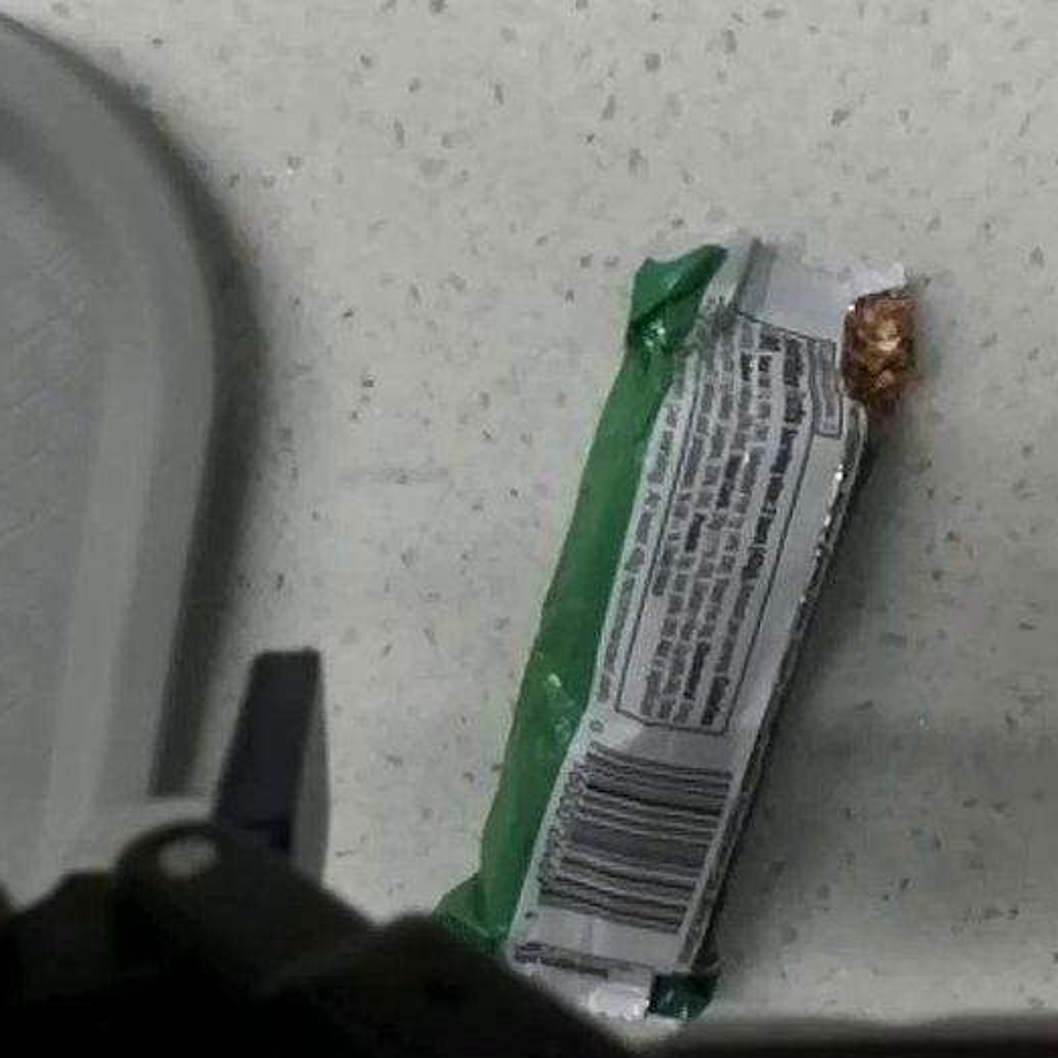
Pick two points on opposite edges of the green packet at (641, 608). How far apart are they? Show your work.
True span ≈ 4.0 cm
Edge pixels: (551, 580), (793, 655)
Span in pixels = √((793 − 551)² + (655 − 580)²) = 253 px
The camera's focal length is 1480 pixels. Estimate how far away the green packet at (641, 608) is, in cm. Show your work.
Distance = focal length × true span ÷ span in pixels = 1480 × 4.0 ÷ 253 = 23.4 cm
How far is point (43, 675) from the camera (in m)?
0.26
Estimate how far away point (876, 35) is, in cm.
23.1
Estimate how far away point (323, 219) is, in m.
0.24
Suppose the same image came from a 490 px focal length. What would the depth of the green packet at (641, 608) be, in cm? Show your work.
Distance = focal length × true span ÷ span in pixels = 490 × 4.0 ÷ 253 = 7.7 cm
